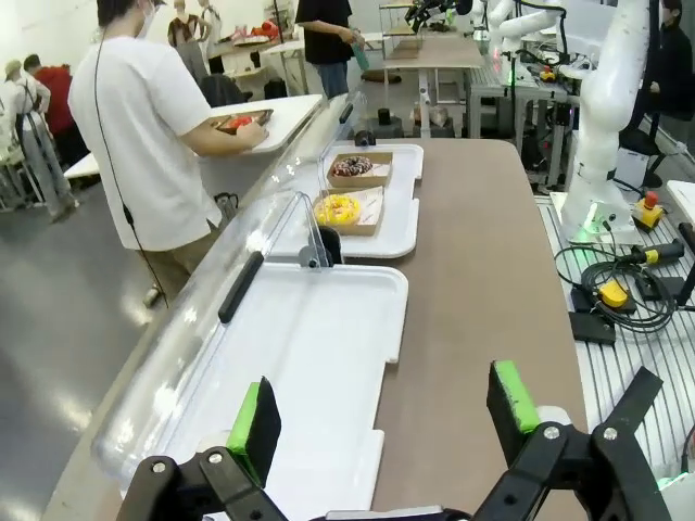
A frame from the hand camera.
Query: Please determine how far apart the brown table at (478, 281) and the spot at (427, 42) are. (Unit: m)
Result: About 2.671 m.
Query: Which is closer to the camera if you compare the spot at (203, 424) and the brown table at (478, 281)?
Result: The spot at (203, 424).
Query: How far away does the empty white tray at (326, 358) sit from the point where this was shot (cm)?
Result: About 53.0 cm.
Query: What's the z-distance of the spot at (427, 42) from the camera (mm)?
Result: About 2621 mm.
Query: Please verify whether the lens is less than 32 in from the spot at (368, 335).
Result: Yes.
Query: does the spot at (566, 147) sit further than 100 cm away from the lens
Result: Yes.
